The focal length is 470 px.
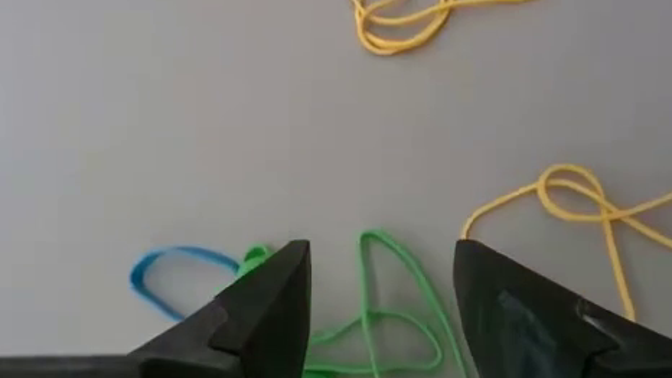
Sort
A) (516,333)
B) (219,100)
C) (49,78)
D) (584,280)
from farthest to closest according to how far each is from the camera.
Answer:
(49,78), (219,100), (584,280), (516,333)

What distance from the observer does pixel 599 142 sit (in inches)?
6.78

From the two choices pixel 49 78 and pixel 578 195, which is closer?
pixel 578 195

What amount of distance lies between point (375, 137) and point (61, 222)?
5.77 inches

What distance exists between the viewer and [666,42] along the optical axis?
177mm

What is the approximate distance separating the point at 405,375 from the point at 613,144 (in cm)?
11.4

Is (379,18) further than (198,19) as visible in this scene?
No

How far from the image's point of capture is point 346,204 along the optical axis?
7.33 inches

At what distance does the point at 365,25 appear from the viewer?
204 millimetres

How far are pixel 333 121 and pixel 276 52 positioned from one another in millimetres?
45

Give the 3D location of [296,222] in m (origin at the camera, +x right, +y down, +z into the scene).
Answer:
(-0.016, 0.014, 0.188)

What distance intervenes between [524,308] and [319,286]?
0.12 meters

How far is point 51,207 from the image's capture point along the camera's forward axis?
21.5cm

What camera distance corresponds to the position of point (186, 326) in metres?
0.07

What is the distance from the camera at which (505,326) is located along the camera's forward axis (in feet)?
0.26

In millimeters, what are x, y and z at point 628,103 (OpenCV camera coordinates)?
(110, -32, 174)

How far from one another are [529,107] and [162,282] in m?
0.16

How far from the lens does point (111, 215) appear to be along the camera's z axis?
0.21 metres

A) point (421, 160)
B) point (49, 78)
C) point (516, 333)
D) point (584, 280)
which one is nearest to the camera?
point (516, 333)

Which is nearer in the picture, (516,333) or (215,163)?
(516,333)

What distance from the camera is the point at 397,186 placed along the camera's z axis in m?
0.18

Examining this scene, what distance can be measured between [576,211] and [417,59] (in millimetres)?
87

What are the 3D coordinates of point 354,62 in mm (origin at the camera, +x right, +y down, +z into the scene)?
(8, -55, 202)
